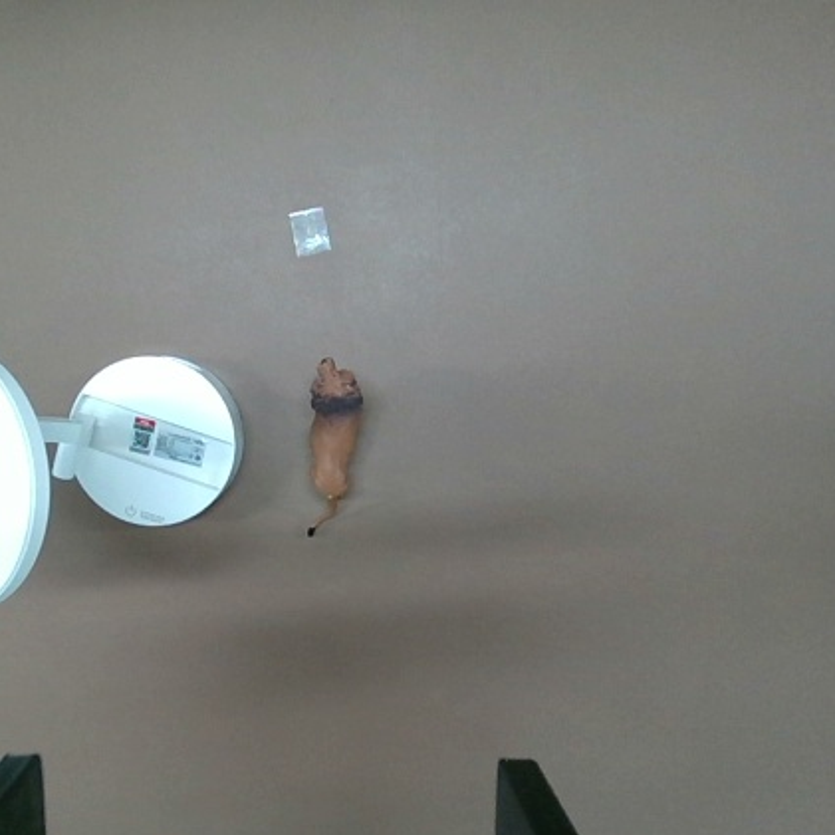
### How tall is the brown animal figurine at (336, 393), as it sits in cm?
6.6 cm

